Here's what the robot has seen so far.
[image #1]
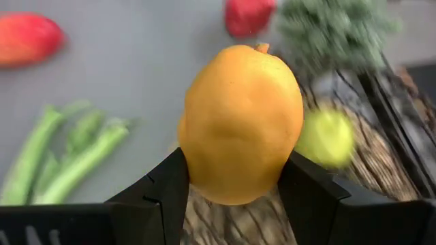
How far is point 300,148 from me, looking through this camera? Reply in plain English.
Point 300,148 lies at roughly 260 millimetres from the camera.

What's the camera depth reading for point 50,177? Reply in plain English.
The camera sees point 50,177 at a depth of 254 millimetres.

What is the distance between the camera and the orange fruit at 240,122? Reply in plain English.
From the viewpoint of this photo, the orange fruit at 240,122 is 84 millimetres away.

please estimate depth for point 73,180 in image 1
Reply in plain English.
Looking through the camera, point 73,180 in image 1 is about 254 millimetres away.

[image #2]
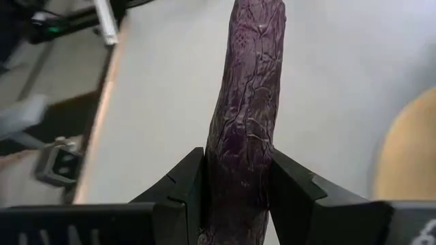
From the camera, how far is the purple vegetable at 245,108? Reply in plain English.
Seen from the camera, the purple vegetable at 245,108 lies at a depth of 83 millimetres.

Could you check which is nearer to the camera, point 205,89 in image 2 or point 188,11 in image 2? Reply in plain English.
Between point 205,89 in image 2 and point 188,11 in image 2, the one that comes first in depth is point 205,89 in image 2.

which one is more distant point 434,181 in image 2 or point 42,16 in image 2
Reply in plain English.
Comparing point 42,16 in image 2 and point 434,181 in image 2, the more distant object is point 42,16 in image 2.

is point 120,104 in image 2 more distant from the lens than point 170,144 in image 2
yes

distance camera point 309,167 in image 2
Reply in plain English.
The z-distance from the camera to point 309,167 in image 2 is 243 millimetres.

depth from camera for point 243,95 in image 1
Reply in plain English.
Measured from the camera, point 243,95 in image 1 is 85 millimetres away.

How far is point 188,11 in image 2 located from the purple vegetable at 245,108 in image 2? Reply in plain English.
Point 188,11 in image 2 and the purple vegetable at 245,108 in image 2 sit about 470 millimetres from each other.

